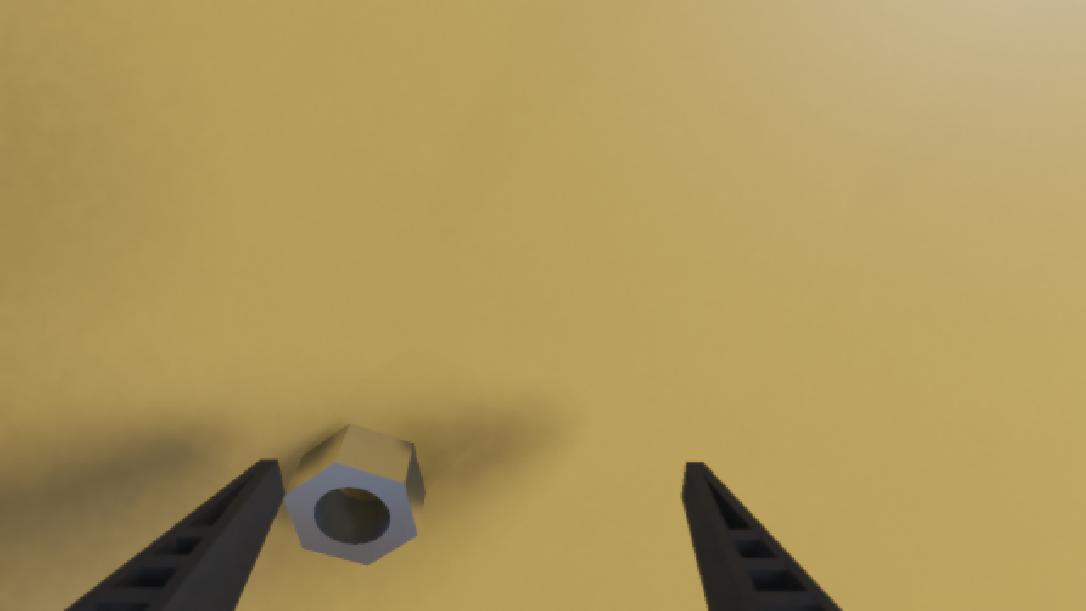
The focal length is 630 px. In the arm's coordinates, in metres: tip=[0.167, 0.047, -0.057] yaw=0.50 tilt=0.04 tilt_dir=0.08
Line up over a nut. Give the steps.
Nut: at (348, 515)
Where the gripper would land: (488, 390)
Offset right in the image ≈ -0.033 m
Offset up in the image ≈ -0.030 m
Image right, in the arm's axes = (cos(yaw), sin(yaw)) = (cos(0.50), sin(0.50)) = (0.878, 0.479)
Image up, in the arm's axes = (-sin(yaw), cos(yaw)) = (-0.479, 0.878)
Move = offset right × image right + offset up × image up = -0.033 × (0.878, 0.479) + (-0.030) × (-0.479, 0.878) = (-0.015, -0.042) m
New position = tip + move = (0.167, 0.047) + (-0.015, -0.042) = (0.152, 0.005) m
Length of the move = √((-0.015)² + (-0.042)²) = 0.045 m
Already lined up (within 0.02 m)? 0.045 ≥ 0.02, so no
